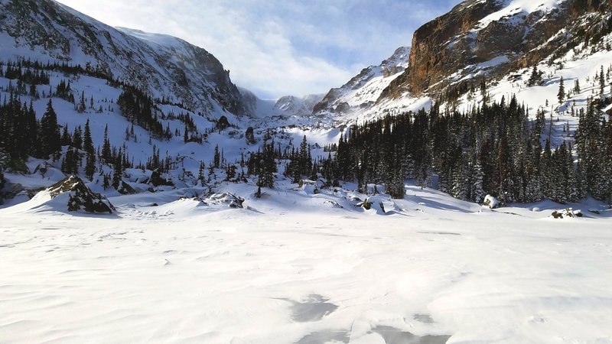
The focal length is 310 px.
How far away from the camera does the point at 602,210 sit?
57344mm

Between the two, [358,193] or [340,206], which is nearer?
[340,206]

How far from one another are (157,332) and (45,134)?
299 ft

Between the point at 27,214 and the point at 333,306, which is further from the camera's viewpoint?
the point at 27,214

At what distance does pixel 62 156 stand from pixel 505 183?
3821 inches

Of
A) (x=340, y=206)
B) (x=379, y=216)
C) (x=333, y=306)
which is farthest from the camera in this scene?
(x=340, y=206)

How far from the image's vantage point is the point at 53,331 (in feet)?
11.0

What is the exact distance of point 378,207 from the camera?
31.9m

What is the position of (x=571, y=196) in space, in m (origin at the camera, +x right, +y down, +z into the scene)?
(56.09, 5.25, 64.75)

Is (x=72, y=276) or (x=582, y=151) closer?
(x=72, y=276)

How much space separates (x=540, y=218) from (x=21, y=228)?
4867cm

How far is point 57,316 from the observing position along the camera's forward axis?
381 cm

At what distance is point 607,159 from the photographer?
66438mm

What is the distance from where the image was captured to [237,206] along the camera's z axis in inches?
1081

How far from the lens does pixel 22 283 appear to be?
520 cm

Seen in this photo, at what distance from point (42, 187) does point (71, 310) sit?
46.4 meters

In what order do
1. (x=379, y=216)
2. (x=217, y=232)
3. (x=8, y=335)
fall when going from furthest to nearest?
(x=379, y=216)
(x=217, y=232)
(x=8, y=335)

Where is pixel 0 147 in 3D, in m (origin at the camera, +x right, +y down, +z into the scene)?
(-48.24, -3.80, 48.44)

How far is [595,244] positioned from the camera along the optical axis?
1095 centimetres

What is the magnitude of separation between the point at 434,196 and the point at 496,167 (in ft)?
76.3

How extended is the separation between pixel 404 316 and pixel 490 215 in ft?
141

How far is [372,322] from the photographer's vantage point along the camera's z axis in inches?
156

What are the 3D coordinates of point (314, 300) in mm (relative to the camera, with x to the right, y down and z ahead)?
(140, 2054, 4891)
